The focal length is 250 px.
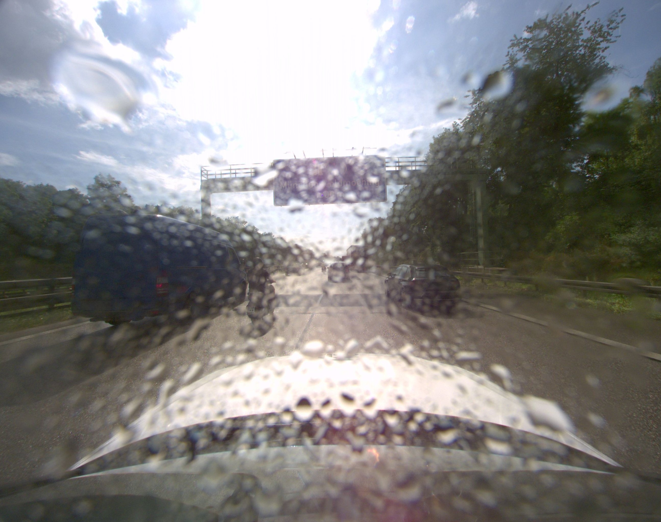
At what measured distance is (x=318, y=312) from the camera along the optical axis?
24.5 feet

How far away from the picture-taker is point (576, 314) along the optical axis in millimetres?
6674

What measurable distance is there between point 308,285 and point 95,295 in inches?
478

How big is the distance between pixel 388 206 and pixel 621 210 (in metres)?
12.1

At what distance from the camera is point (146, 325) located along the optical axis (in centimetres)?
467

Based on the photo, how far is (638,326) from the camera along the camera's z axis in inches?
209

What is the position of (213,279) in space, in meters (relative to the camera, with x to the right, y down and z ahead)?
(-3.63, 0.57, 7.35)

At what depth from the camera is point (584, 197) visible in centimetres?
1537

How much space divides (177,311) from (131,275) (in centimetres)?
132

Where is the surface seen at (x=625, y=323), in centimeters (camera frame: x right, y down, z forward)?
(668, 145, 568)

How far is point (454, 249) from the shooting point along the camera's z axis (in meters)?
27.9

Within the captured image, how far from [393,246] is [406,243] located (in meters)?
6.41

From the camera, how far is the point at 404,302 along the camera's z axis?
25.4 feet

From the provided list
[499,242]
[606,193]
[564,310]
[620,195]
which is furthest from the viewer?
[499,242]

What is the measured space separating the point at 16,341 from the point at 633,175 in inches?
992

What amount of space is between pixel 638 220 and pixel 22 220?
74893mm

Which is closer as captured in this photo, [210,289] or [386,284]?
[210,289]

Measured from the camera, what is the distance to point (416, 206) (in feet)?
107

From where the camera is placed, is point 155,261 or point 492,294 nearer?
point 155,261

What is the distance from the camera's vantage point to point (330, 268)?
62.1ft

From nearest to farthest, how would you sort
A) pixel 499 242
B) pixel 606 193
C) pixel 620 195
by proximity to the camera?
pixel 620 195 < pixel 606 193 < pixel 499 242

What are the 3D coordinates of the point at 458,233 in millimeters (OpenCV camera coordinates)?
(13467, -2807, 27014)
